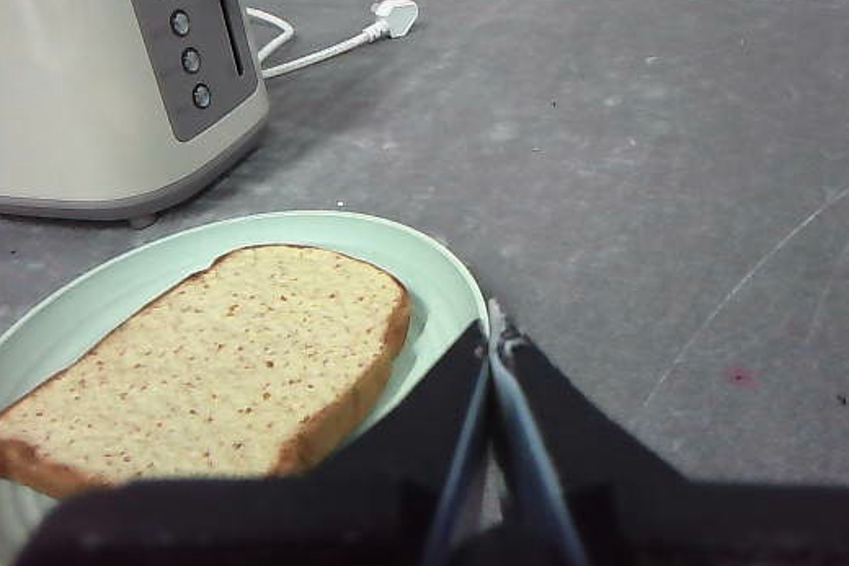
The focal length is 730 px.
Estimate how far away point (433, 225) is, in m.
0.398
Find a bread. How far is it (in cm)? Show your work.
Position in the image: (245, 371)
Endpoints: (76, 492), (389, 274)
Apparent size = sqrt((389 - 76)**2 + (492 - 274)**2) = 381 px
Physical size ~ 14.0 cm
Distance = focal length * physical size / apparent size = 730 * 14.0 / 381 = 26.8 cm
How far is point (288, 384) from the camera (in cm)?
27.3
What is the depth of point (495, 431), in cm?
11.6
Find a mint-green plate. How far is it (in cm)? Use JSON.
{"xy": [85, 309], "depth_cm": 32.5}
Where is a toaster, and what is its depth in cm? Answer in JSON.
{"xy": [111, 88], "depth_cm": 36.6}
